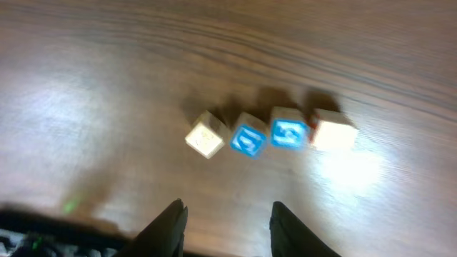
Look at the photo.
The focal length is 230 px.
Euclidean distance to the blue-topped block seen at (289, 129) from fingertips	14.6cm
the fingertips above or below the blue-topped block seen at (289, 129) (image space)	below
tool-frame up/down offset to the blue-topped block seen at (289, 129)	down by 2.3cm
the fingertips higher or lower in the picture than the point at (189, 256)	higher
